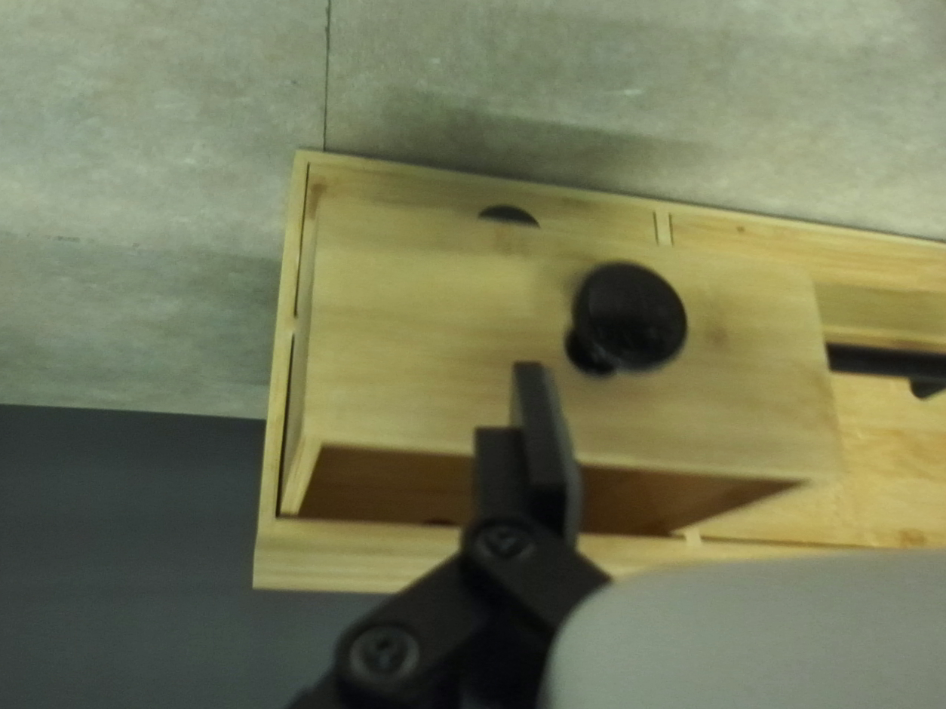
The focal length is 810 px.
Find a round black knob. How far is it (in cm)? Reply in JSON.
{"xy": [630, 320], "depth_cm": 21.5}
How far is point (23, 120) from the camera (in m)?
0.325
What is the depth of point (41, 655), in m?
0.652
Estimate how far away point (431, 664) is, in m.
0.094
